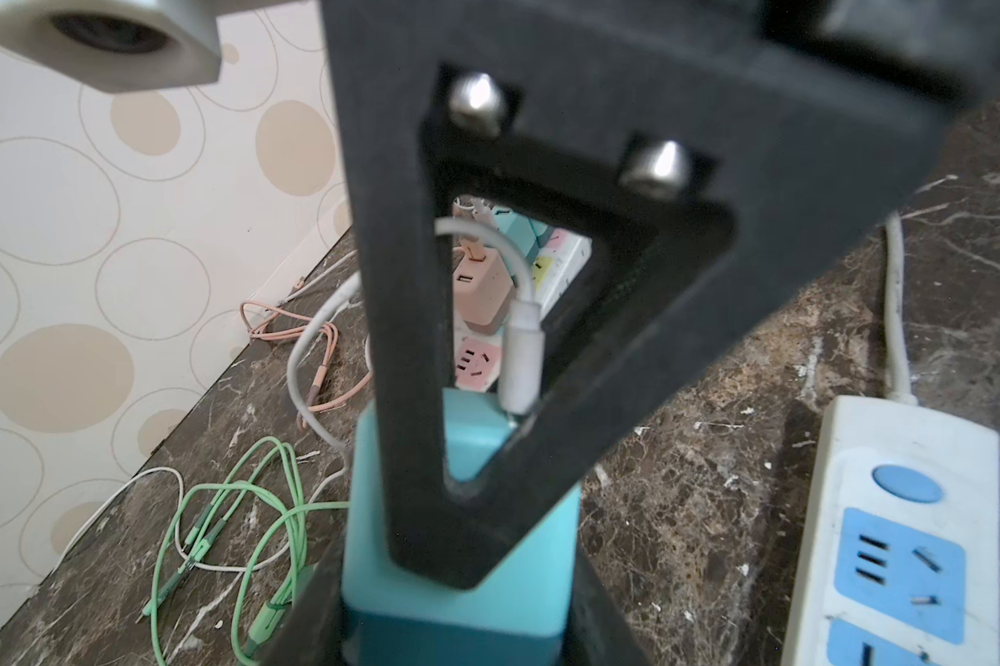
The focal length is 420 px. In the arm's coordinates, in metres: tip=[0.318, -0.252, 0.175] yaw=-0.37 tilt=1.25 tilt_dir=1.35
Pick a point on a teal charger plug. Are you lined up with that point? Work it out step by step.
Teal charger plug: pixel (483, 637)
Spot straight below the gripper: (447, 563)
Gap right in the picture ≈ 0.012 m
Gap up in the picture ≈ -0.016 m
Picture right, in the arm's axes = (cos(yaw), sin(yaw)) = (cos(-0.37), sin(-0.37)) = (0.932, -0.362)
Picture up, in the arm's axes = (-sin(yaw), cos(yaw)) = (0.362, 0.932)
Move = gap right · picture right + gap up · picture up = 0.012 · (0.932, -0.362) + (-0.016) · (0.362, 0.932) = (0.005, -0.019) m
Target = tip + move = (0.318, -0.252) + (0.005, -0.019) = (0.323, -0.271) m
Length of the move = √(0.005² + (-0.019)²) = 0.01965 m
Lined up (within 0.02 m)? 0.01965 < 0.02, so yes
